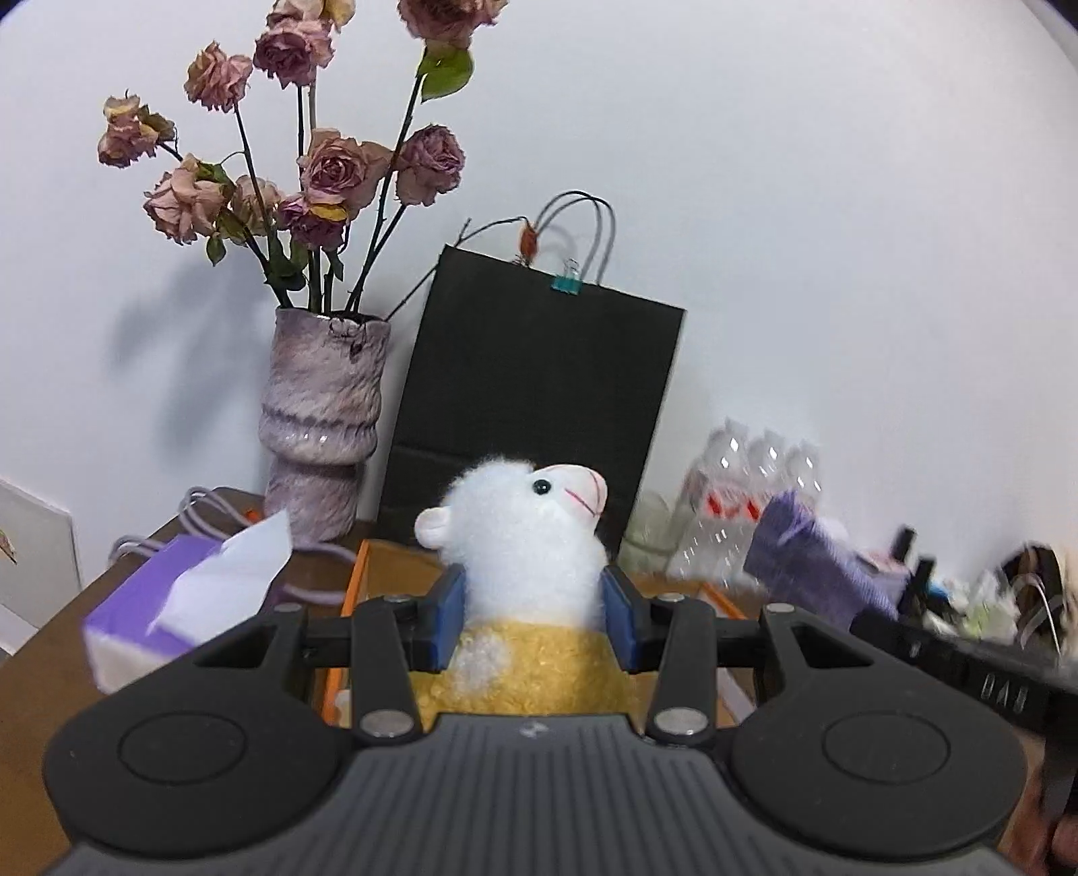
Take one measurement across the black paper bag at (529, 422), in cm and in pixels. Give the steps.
True span ~ 24.6 cm
Endpoints: (404, 389), (647, 453)
Span in the image = sqrt((647 - 404)**2 + (453 - 389)**2) = 251 px
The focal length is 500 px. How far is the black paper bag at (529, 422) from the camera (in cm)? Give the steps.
Depth = focal length * true span / span in the image = 500 * 24.6 / 251 = 49.0 cm
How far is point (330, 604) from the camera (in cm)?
40.0
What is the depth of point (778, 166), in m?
0.539
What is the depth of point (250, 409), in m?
0.566
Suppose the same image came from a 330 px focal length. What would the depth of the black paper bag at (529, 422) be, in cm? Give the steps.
Depth = focal length * true span / span in the image = 330 * 24.6 / 251 = 32.3 cm
